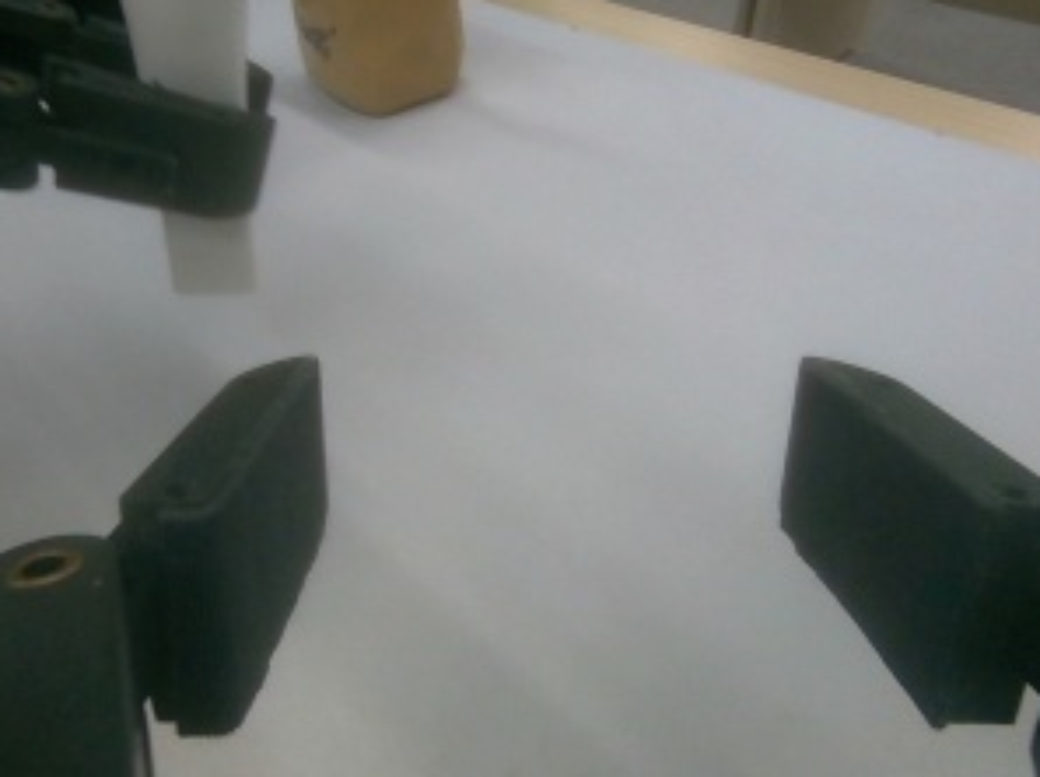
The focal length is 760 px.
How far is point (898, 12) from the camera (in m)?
2.226
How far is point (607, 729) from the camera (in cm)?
15.5
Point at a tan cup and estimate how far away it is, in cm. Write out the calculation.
Position in the image: (379, 26)
Edge pixels: (299, 26), (460, 26)
Size in pixels = 460 - 299 = 161 px
Actual size ~ 7.3 cm
Depth = focal length * actual size / size in pixels = 760 * 7.3 / 161 = 34.5 cm
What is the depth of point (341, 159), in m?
0.330
